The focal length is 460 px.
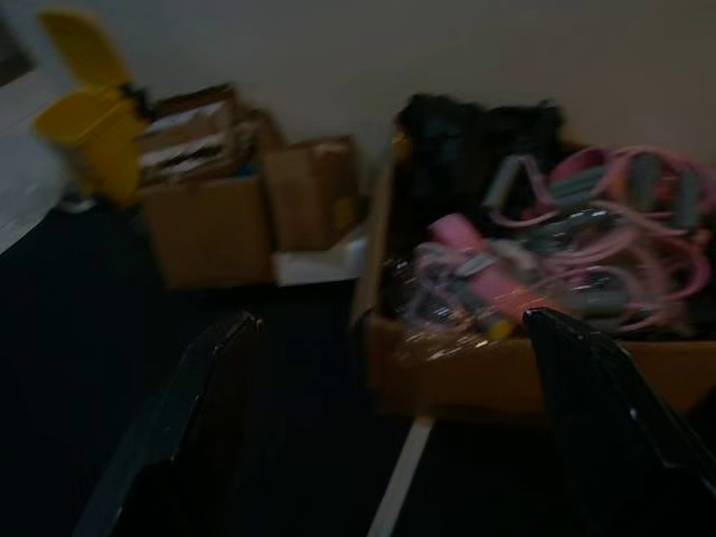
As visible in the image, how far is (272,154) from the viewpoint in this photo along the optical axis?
883mm

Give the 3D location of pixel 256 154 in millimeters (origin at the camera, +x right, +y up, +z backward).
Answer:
(-219, 228, -940)

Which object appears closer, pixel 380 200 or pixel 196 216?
pixel 380 200

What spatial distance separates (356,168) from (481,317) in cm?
54.2

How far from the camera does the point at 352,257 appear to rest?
948 millimetres

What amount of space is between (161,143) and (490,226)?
648mm

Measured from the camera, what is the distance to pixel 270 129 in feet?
3.327

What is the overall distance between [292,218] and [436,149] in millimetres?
336

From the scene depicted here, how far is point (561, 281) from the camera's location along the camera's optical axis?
633 millimetres

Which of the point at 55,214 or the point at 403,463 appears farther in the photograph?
the point at 55,214

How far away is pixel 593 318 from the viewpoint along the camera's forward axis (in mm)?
594

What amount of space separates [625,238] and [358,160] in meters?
0.581

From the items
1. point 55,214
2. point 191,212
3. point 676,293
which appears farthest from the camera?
point 55,214

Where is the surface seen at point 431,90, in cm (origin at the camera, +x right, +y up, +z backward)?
(12.6, 33.0, -85.9)

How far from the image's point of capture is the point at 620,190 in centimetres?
63.8

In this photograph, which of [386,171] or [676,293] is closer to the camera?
[676,293]

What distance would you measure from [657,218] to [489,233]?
0.747 ft

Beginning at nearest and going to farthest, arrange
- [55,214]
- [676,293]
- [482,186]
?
1. [676,293]
2. [482,186]
3. [55,214]

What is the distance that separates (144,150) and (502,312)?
0.752m

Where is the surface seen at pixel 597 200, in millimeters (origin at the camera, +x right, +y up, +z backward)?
(321, 90, -631)

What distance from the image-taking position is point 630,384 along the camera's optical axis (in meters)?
0.074

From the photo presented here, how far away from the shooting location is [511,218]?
2.300ft

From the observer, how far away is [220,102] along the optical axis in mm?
934
